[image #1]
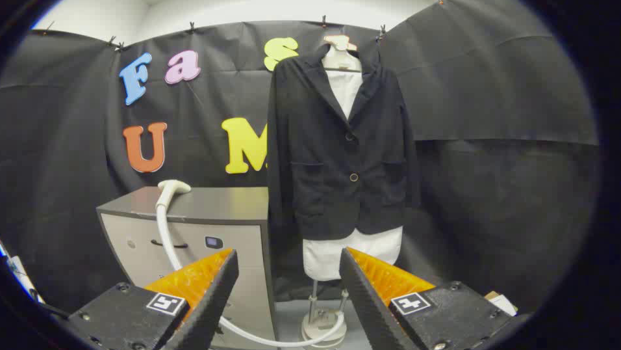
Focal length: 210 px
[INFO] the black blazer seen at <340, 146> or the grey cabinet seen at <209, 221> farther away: the black blazer
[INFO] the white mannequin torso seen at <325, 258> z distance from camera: 0.546 m
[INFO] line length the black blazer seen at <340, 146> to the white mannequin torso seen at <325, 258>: 0.357 m
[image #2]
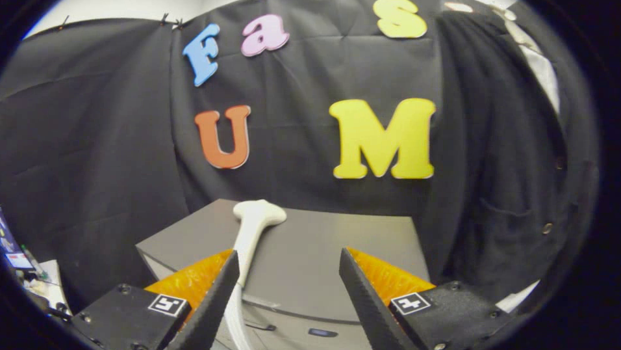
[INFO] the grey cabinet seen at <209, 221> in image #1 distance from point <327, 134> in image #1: 0.384 m
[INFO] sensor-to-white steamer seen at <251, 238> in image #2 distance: 0.336 m
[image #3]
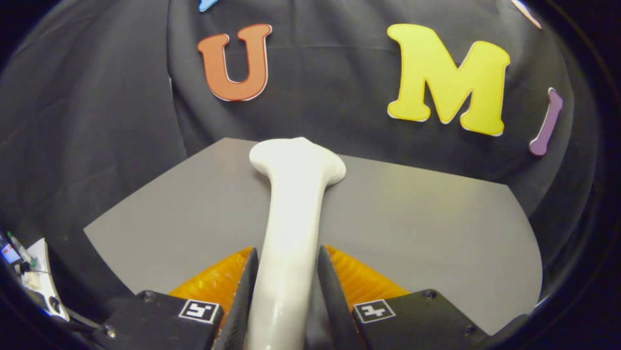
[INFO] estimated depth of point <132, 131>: 0.551 m
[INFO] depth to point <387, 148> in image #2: 0.690 m
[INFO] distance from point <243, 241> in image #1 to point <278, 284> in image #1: 0.890 m
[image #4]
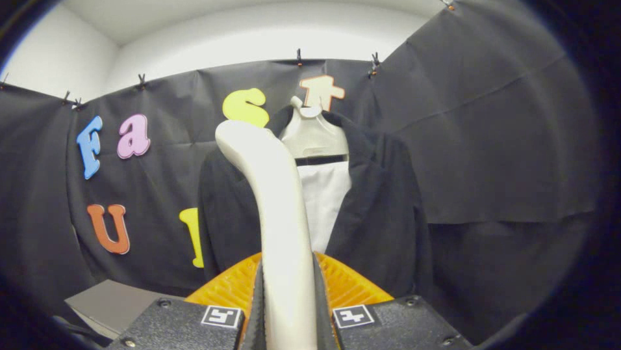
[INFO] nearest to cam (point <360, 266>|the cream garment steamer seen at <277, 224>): the cream garment steamer seen at <277, 224>
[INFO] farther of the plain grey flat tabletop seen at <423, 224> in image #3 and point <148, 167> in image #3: point <148, 167> in image #3
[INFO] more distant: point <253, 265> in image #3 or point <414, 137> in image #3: point <414, 137> in image #3
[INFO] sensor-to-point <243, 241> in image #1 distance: 0.453 m
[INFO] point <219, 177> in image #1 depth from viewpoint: 1.009 m
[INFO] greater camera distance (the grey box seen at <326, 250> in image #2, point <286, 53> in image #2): point <286, 53> in image #2
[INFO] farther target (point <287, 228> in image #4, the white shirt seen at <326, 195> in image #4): the white shirt seen at <326, 195> in image #4
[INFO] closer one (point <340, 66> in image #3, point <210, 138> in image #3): point <340, 66> in image #3
